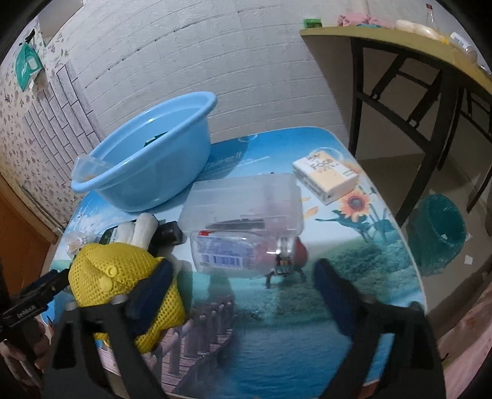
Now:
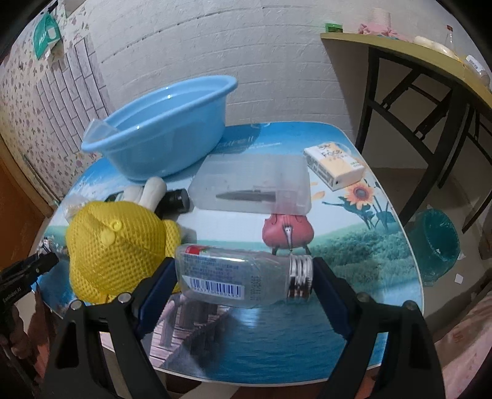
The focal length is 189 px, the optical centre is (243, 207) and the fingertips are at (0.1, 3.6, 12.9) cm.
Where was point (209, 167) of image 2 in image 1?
[196, 197]
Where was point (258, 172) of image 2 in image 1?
[245, 198]
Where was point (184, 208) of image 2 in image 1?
[177, 240]
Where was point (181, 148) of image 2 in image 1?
[169, 176]
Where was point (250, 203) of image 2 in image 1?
[239, 233]
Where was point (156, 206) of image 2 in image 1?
[149, 243]
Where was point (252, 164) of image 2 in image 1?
[238, 189]
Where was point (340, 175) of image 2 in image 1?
[332, 189]
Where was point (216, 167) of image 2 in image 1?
[203, 196]
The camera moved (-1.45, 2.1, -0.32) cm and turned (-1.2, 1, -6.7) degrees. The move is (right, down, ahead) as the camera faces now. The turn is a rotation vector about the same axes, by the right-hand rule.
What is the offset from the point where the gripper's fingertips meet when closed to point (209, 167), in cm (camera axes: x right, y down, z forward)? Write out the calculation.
In image 1: (196, 197)
Lens distortion: small
Without the rotation = (196, 197) rotated by (1.2, -1, 6.7) degrees = (194, 187)
Shift in y = 187 − 167 = 20 px
Pixels from centre = 187 − 207 = -20 px
Depth = (focal length × move down − pixels from centre × move ahead) / shift = (189 × 2.1 − (-20) × (-0.32)) / 20 = (396.9 − 6.4) / 20 = 390.5 / 20 = 19.5 cm
Right of the camera ≈ -3.7 cm
Down from the camera ≈ -4.2 cm
Offset = (right, down, depth) − fingertips = (-3.7, -4.2, 19.5) − (0.1, 3.6, 12.9) = (-3.8, -7.8, 6.6) cm
Is that point where the fingertips would close? no
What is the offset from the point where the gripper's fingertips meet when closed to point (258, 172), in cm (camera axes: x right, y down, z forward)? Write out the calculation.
In image 1: (245, 198)
Lens distortion: small
Without the rotation = (245, 198) rotated by (1.2, -1, 6.7) degrees = (243, 194)
Shift in y = 194 − 172 = 22 px
Pixels from centre = 194 − 207 = -13 px
Depth = (focal length × move down − pixels from centre × move ahead) / shift = (189 × 2.1 − (-13) × (-0.32)) / 22 = (396.9 − 4.16) / 22 = 392.74 / 22 = 17.9 cm
Right of the camera = (x − centre x) × depth / focal length = (258 − 243) × 17.9 / 189 = 1.4 cm
Down from the camera = (y − centre y) × depth / focal length = (172 − 207) × 17.9 / 189 = -3.3 cm
Offset = (right, down, depth) − fingertips = (1.4, -3.3, 17.9) − (0.1, 3.6, 12.9) = (1.3, -6.9, 5.0) cm
Is that point where the fingertips would close? no
